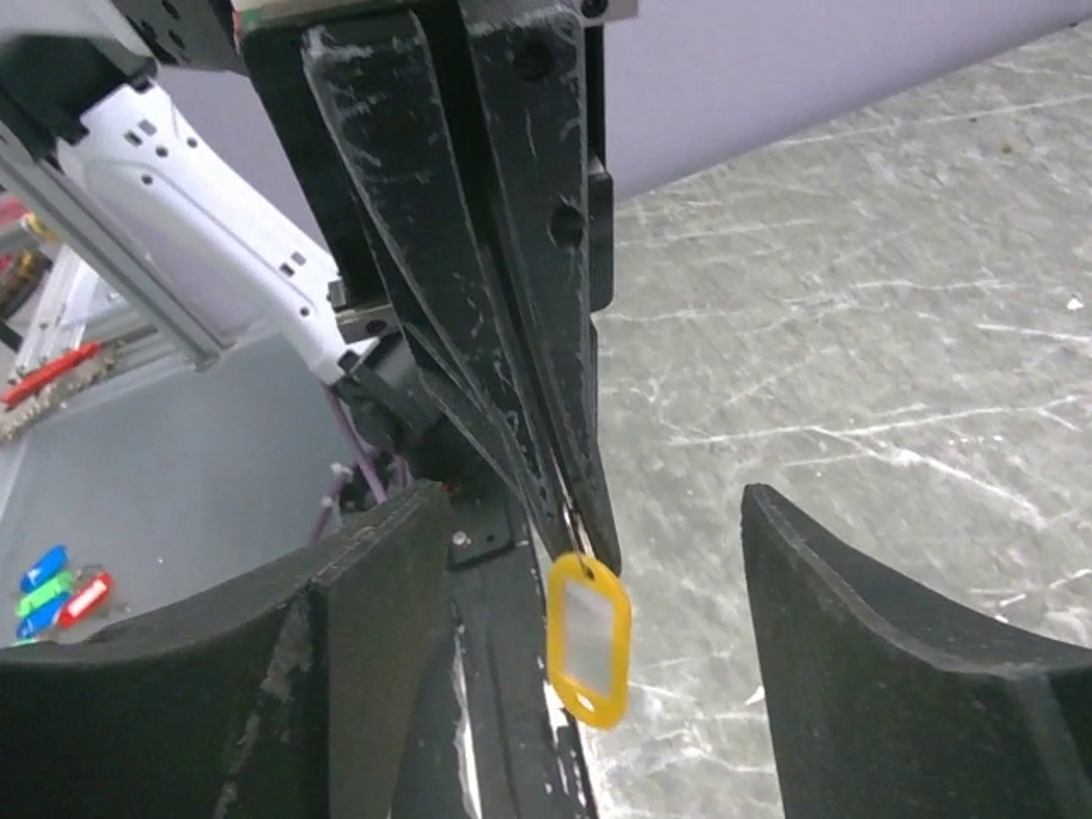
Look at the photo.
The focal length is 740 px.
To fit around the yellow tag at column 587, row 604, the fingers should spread 19 mm.
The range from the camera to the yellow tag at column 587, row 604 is 166 mm.
